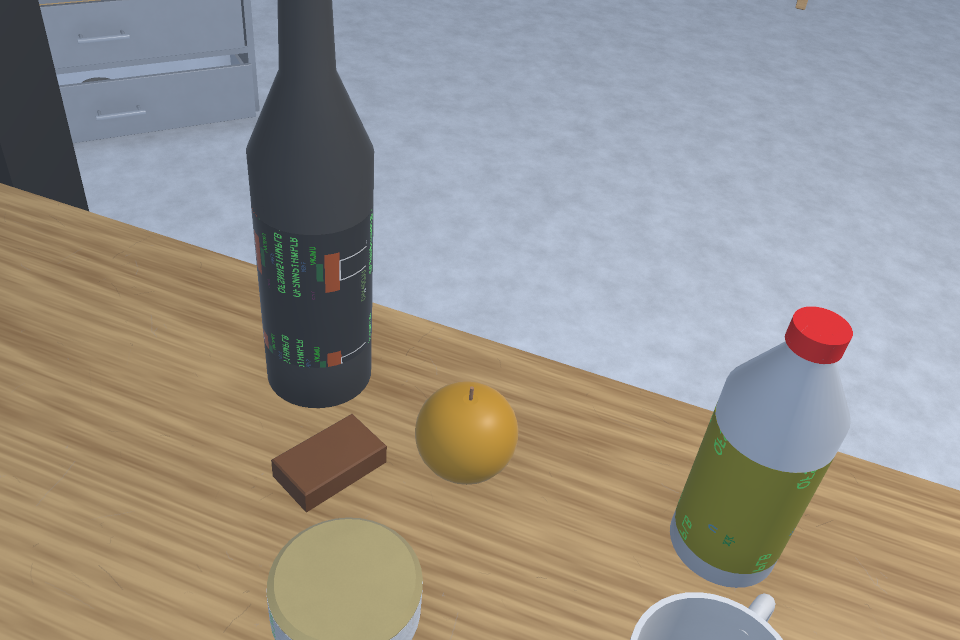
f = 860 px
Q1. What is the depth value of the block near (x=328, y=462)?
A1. 22 in

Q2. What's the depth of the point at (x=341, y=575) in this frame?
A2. 19 in

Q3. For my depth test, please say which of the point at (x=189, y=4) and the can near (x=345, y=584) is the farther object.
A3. the point at (x=189, y=4)

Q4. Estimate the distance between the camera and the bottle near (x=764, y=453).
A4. 18 in

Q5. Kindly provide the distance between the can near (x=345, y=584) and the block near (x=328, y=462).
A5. 4 in

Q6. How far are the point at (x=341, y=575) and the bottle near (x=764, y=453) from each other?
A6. 9 in

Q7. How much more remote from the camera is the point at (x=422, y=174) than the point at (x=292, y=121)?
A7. 62 in

